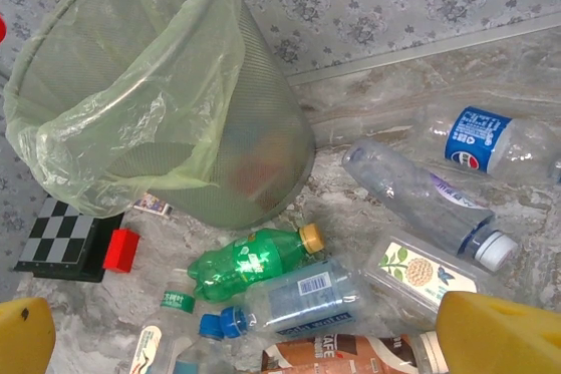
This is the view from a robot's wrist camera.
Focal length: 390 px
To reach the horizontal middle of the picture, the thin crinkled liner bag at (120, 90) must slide right.
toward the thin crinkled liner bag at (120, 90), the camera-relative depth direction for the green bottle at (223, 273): closer
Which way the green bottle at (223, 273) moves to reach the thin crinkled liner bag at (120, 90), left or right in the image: left.
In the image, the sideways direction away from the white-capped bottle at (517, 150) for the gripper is left.
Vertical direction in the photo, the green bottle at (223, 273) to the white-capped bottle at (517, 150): up.
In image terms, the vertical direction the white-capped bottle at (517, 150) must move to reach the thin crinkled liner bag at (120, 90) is up.
